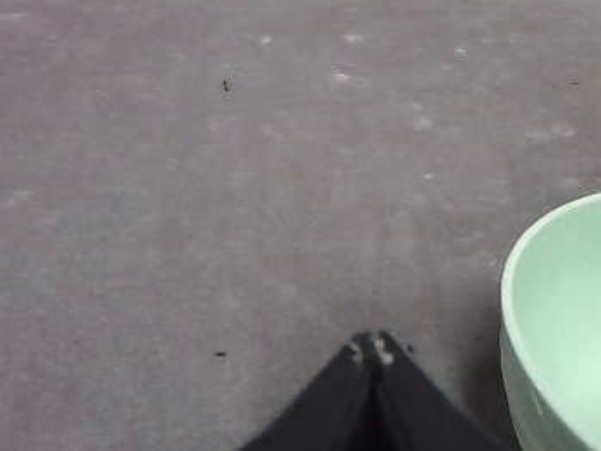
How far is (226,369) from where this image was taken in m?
0.306

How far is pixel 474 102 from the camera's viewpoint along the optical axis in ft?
1.662

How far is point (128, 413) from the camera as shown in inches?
11.37

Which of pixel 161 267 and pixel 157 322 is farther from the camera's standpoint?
pixel 161 267

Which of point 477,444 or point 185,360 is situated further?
point 185,360

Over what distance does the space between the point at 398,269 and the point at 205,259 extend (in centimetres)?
8.9

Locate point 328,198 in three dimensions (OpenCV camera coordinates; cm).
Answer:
(1.4, -1.4, 40.8)

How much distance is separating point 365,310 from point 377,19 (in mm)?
368

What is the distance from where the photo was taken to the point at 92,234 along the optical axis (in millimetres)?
382

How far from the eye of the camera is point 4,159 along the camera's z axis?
17.38 inches

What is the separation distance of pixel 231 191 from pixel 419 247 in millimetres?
106

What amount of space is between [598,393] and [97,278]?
0.214m

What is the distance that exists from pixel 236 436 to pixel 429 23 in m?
0.444

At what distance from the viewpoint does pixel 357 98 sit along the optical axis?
51.1cm

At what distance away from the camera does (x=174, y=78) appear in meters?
0.535

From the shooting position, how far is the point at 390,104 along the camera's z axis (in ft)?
1.651

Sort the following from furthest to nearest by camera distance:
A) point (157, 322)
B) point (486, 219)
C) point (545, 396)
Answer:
point (486, 219) → point (157, 322) → point (545, 396)

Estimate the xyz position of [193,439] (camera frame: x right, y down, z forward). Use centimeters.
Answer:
(-3.6, 7.4, 27.8)

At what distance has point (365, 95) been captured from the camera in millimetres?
513

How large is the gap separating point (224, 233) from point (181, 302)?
0.052 m

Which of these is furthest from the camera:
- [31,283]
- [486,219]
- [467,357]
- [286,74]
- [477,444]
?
[286,74]

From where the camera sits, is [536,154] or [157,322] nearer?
[157,322]

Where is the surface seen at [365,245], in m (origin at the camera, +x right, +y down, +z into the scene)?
(0.031, 0.010, 0.372)
